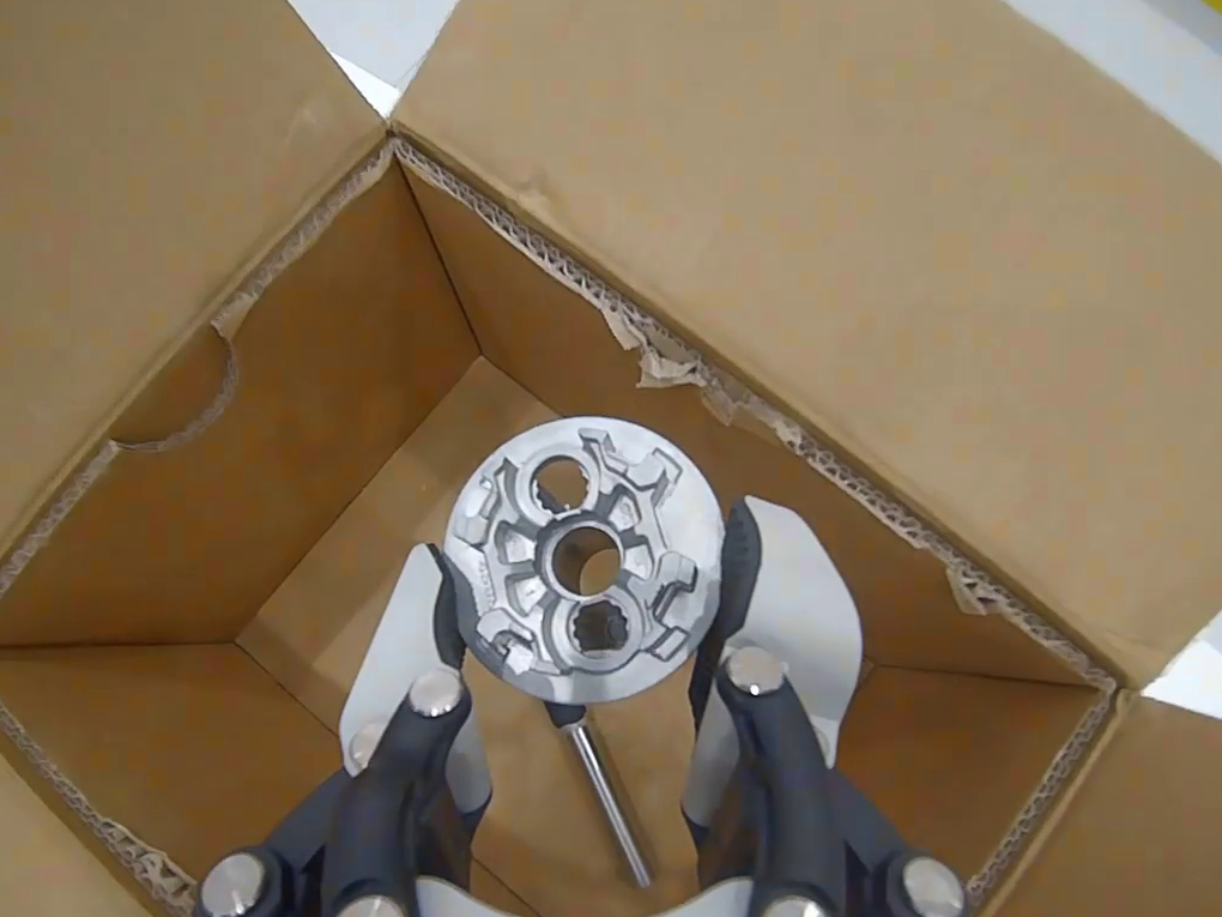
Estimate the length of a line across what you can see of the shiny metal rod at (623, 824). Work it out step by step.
Physical span ≈ 8.4 cm
Edge pixels: (575, 721), (650, 881)
Span in pixels = √((650 − 575)² + (881 − 721)²) = 177 px
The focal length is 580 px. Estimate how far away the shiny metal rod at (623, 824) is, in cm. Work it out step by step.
Distance = focal length × physical span ÷ span in pixels = 580 × 8.4 ÷ 177 = 27.5 cm
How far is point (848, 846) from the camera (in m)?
0.072
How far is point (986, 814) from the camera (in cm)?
18.0
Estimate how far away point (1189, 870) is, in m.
0.133
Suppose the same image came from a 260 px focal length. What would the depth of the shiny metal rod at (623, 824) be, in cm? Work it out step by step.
Distance = focal length × physical span ÷ span in pixels = 260 × 8.4 ÷ 177 = 12.3 cm
